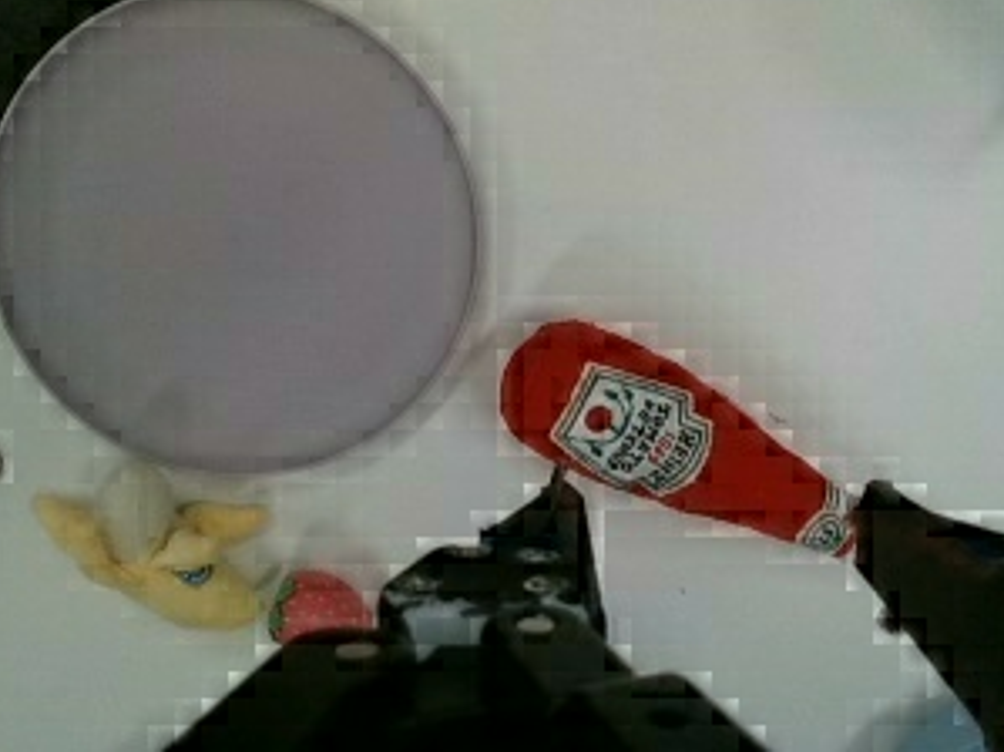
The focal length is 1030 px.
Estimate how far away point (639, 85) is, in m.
0.545
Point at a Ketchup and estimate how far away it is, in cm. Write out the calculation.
Position in the image: (669, 441)
Edges: (662, 502), (707, 382)
Apparent size = √((707 − 662)² + (502 − 382)²) = 128 px
Real size ≈ 6.0 cm
Depth = focal length × real size ÷ apparent size = 1030 × 6.0 ÷ 128 = 48.3 cm
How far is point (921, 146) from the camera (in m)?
0.546
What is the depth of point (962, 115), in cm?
54.6
